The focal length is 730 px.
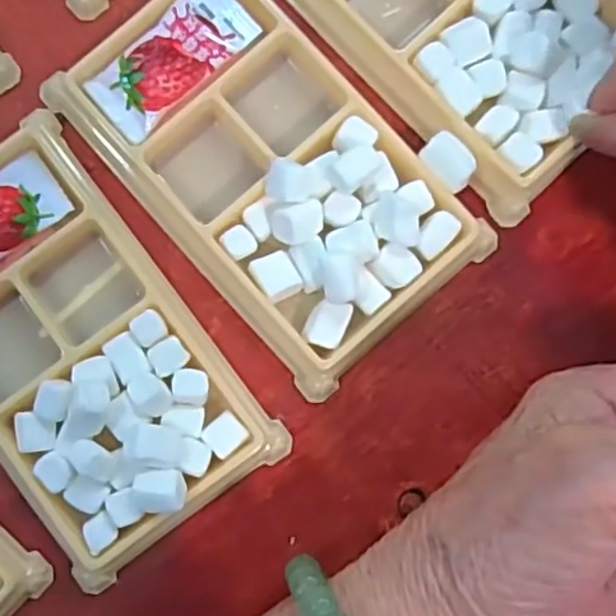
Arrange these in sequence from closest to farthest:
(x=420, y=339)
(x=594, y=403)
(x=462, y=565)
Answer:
(x=462, y=565)
(x=594, y=403)
(x=420, y=339)

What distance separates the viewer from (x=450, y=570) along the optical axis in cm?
18.3

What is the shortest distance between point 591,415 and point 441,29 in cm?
13.1

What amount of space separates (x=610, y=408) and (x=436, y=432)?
0.053m

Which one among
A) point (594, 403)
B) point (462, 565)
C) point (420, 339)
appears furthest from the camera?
point (420, 339)

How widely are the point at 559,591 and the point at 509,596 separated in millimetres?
11

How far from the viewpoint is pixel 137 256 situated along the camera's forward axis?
8.92 inches

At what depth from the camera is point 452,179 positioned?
9.54 inches

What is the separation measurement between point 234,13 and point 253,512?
16.3 cm

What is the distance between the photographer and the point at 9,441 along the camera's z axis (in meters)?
0.213

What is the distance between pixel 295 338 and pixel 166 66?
3.83 inches

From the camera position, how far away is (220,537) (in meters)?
0.231

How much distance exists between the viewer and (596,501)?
0.170 meters

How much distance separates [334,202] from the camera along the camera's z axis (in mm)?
236

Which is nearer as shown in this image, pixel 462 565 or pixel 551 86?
pixel 462 565

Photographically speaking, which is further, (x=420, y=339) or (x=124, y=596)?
(x=420, y=339)

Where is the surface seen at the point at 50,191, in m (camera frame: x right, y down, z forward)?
(-0.084, -0.038, 0.228)

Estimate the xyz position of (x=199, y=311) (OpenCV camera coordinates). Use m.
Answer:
(-0.037, 0.002, 0.238)

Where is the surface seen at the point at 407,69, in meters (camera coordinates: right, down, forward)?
(0.030, -0.077, 0.246)

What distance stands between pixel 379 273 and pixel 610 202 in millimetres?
83

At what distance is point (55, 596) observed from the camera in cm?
22.0

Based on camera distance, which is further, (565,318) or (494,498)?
(565,318)

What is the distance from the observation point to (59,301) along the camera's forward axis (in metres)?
0.229
